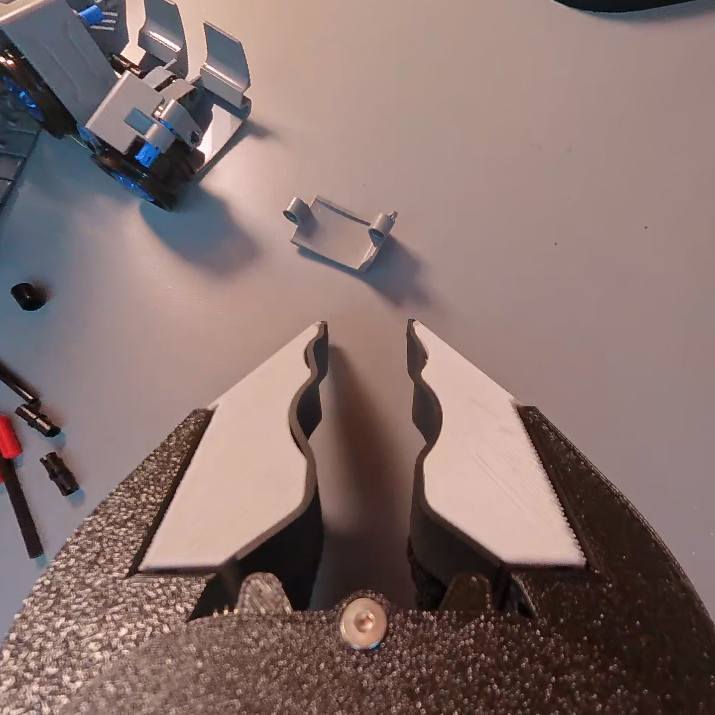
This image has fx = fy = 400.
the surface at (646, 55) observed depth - 19.4 cm
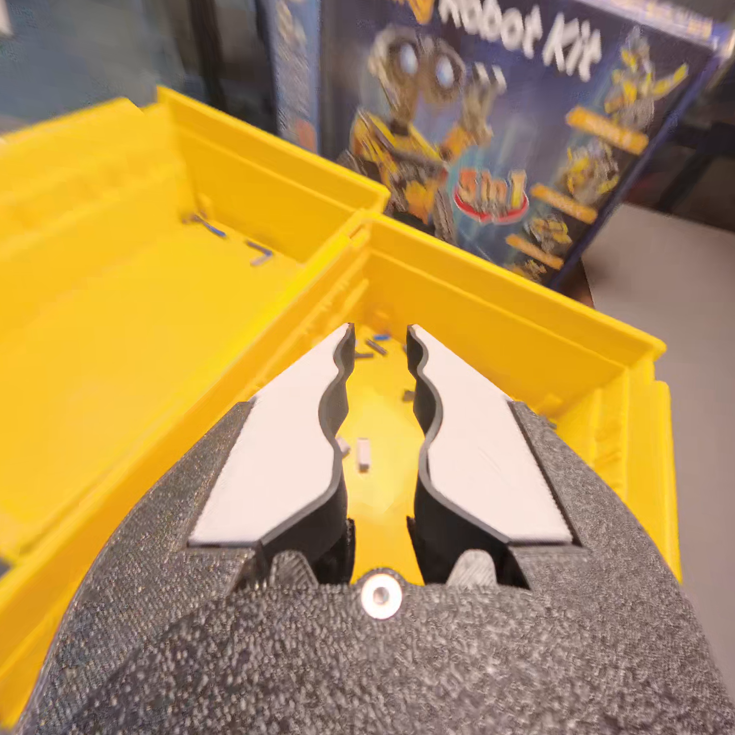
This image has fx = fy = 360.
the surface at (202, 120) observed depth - 30.4 cm
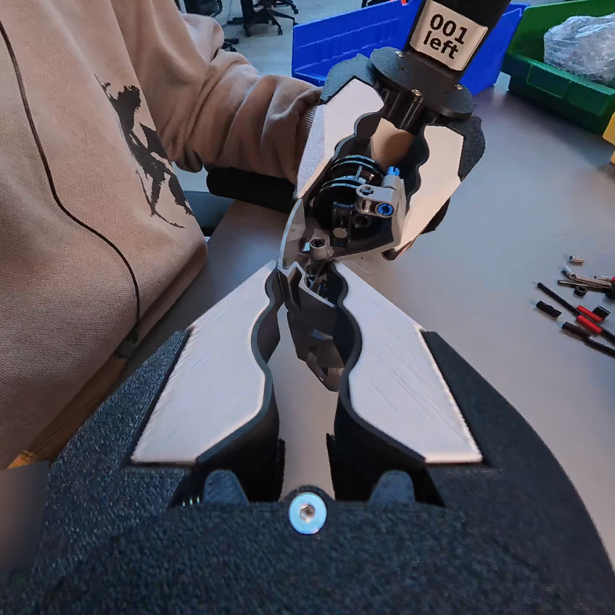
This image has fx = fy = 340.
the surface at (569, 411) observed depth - 19.9 cm
